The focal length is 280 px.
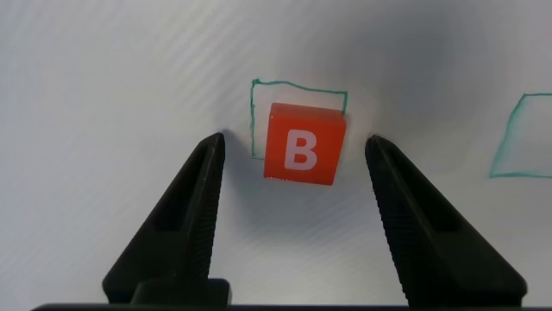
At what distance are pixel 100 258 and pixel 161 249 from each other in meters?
0.12

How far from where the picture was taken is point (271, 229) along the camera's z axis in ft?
0.49

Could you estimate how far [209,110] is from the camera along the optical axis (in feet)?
0.40

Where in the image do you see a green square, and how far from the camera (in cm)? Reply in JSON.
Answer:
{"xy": [297, 86], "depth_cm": 11.5}

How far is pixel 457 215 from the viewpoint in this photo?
0.08 m

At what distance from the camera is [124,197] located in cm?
14.6

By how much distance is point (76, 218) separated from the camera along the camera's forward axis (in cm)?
15.4

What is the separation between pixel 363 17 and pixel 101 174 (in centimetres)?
14.0

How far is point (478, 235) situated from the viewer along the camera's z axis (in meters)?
0.08

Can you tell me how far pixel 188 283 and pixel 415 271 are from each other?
6.4cm

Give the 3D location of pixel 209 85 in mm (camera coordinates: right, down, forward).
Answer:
(-26, -29, 117)

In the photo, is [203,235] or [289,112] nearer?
[203,235]

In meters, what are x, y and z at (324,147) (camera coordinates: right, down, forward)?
(0.021, -0.003, 0.111)

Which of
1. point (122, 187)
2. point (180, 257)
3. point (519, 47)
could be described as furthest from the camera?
point (122, 187)

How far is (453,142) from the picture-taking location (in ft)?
0.40

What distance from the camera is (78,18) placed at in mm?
108

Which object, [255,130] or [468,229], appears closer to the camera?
[468,229]

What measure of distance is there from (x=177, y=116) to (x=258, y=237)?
77 millimetres
